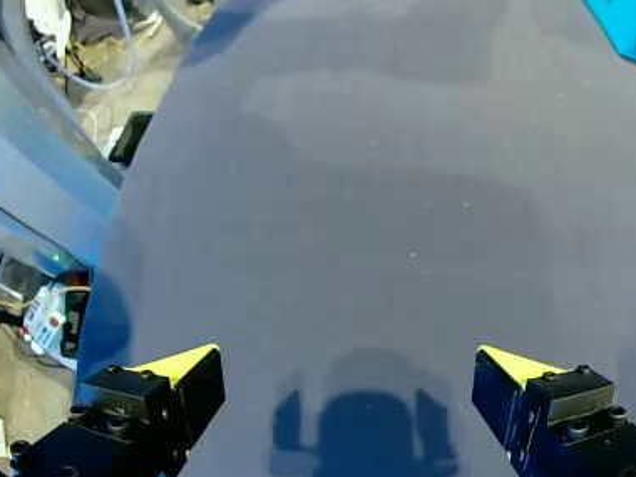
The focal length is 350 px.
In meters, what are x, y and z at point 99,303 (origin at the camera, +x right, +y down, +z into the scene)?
(-0.222, 0.067, 0.303)

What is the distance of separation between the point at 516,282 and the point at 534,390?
0.215m

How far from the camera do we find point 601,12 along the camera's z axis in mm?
339

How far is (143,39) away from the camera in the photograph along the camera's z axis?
1.862 metres

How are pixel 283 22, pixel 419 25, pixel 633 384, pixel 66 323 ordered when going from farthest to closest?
pixel 66 323
pixel 283 22
pixel 419 25
pixel 633 384

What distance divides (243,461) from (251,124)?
1.040 feet

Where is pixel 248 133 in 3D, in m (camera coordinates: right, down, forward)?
(-0.073, -0.108, 0.350)

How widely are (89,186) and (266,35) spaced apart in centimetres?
45.8

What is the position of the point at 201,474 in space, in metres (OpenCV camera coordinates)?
(-0.099, 0.193, 0.231)

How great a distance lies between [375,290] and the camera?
0.268 meters

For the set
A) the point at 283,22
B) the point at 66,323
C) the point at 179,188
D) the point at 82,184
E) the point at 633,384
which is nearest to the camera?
the point at 633,384

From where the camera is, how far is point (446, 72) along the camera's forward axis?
0.344 m

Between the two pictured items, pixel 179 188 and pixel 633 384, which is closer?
pixel 633 384

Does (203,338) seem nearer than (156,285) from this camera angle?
Yes

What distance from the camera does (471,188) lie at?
0.287 m

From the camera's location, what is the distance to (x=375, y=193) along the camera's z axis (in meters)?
0.299

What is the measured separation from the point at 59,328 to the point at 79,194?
1.489ft

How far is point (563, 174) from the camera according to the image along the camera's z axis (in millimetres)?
276

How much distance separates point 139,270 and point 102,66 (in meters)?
2.344

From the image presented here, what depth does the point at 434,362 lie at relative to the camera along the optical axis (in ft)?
0.785

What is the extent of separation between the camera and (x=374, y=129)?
326 millimetres

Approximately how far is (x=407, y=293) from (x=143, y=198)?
280mm

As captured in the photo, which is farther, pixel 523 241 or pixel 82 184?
pixel 82 184
